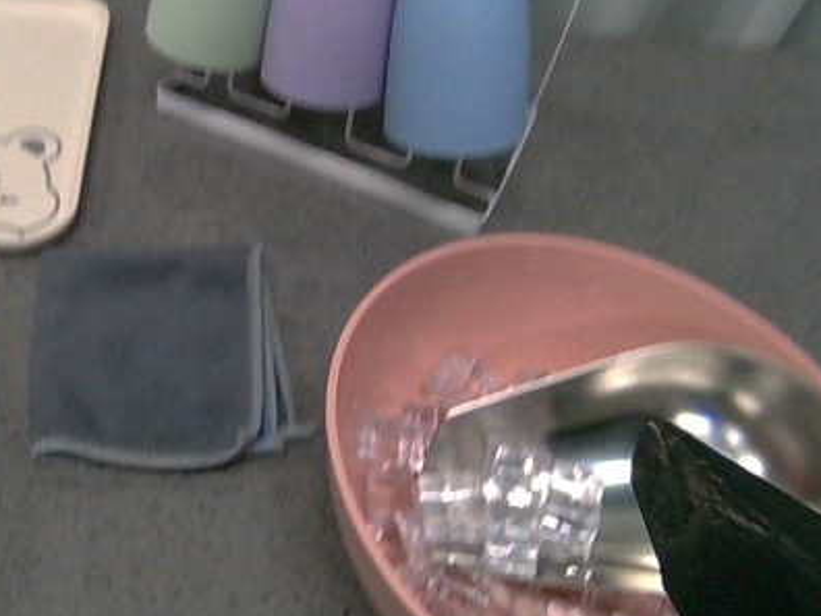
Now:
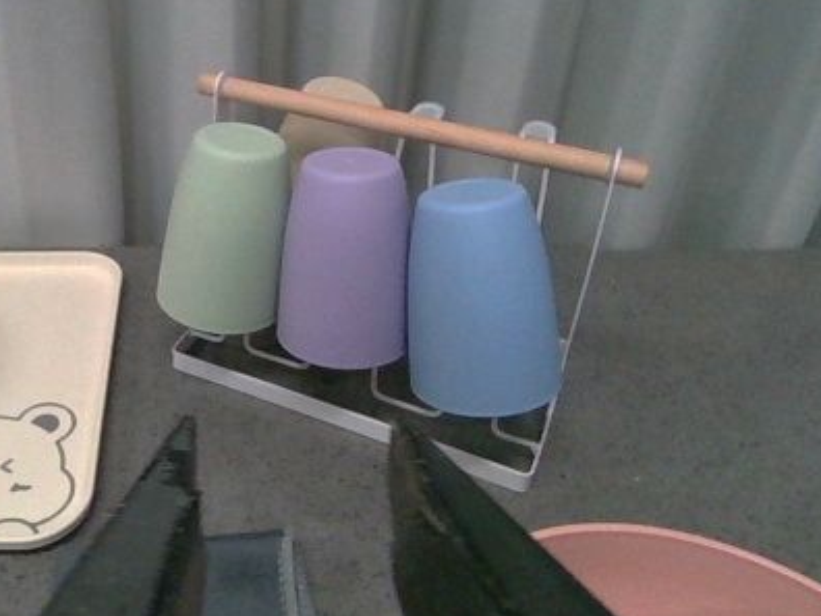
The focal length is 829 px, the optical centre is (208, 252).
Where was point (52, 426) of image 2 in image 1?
[39, 148]
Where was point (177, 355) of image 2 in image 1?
[161, 93]
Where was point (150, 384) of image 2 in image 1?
[134, 119]
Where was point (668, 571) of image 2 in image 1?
[593, 278]
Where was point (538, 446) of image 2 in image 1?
[493, 198]
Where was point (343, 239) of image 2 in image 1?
out of view
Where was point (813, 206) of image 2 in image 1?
[795, 4]
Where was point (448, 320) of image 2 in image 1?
[427, 60]
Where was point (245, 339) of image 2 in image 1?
[229, 81]
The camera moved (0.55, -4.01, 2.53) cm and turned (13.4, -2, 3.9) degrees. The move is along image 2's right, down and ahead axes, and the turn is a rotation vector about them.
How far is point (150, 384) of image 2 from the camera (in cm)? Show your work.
Same point in image 1: (134, 119)
Lens distortion: small
Corrected for the turn = (134, 119) rotated by (-13.4, 2, -3.9) degrees = (162, 318)
Shift in y = 318 - 384 = -66 px
Pixels from centre = 318 - 252 = 66 px
Depth = (focal length * move down - pixels from centre * move ahead) / shift = (829 * (-4.01) - 66 * 2.53) / (-66) = (-3324.29 - 166.98) / (-66) = -3491.27 / (-66) = 52.9 cm
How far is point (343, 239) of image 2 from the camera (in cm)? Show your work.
Same point in image 1: out of view, so can't triangulate
Depth by eye: about 43.0 cm
